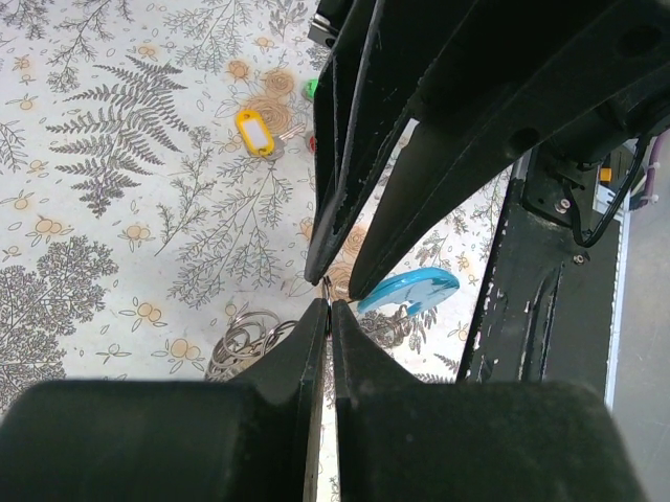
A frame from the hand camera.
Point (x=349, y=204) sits 13cm from the camera.
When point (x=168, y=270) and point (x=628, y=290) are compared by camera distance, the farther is point (x=628, y=290).
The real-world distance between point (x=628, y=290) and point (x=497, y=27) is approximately 38cm.
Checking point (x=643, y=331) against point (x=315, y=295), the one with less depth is point (x=315, y=295).
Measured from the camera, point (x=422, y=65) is 10cm away.
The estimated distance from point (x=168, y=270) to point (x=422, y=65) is 25cm.
